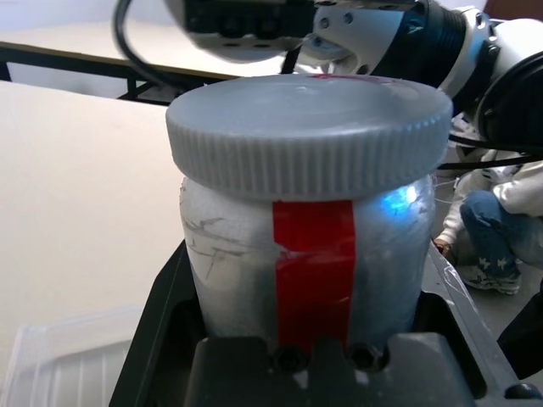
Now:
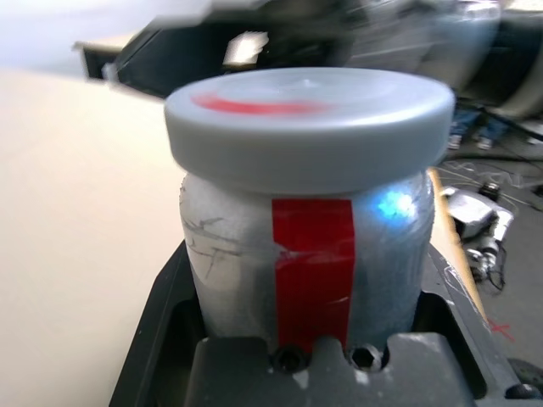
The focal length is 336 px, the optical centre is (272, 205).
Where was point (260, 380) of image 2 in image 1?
on the gripper
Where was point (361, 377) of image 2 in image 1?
on the gripper
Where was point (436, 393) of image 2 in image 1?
on the gripper
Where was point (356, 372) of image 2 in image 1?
on the gripper
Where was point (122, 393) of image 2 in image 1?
on the gripper
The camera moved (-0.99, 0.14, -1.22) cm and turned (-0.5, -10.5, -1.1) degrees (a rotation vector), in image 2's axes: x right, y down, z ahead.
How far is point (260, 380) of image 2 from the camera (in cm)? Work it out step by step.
Match in image 1: it moves with the camera, so can't triangulate
Estimated depth ~ 5.7 cm
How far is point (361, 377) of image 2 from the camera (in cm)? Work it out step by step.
Match in image 1: it moves with the camera, so can't triangulate
Estimated depth ~ 5.7 cm
